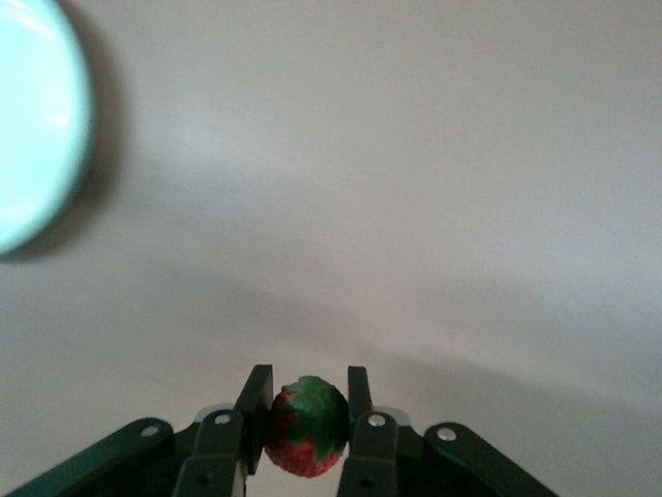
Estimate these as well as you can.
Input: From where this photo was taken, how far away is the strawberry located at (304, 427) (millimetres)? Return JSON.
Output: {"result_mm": 127}
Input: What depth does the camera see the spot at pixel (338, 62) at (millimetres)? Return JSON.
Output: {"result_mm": 242}
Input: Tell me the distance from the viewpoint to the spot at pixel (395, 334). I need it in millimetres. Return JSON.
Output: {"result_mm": 245}
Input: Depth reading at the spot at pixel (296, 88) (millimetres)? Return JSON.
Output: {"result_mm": 247}
